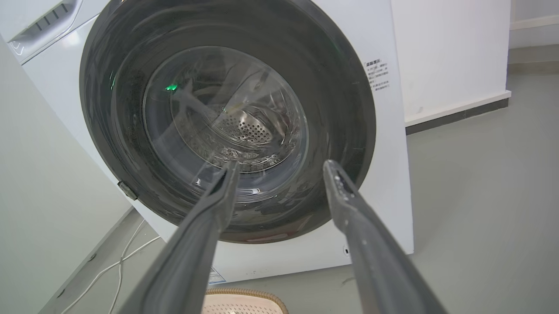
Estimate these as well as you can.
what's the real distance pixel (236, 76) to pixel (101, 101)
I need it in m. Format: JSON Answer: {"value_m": 0.227}
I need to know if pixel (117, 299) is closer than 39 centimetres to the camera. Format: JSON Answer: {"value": false}
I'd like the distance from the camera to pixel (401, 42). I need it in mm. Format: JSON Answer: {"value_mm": 799}
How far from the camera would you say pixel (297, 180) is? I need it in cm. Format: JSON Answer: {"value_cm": 41.5}
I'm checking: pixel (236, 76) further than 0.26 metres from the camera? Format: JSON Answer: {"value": true}
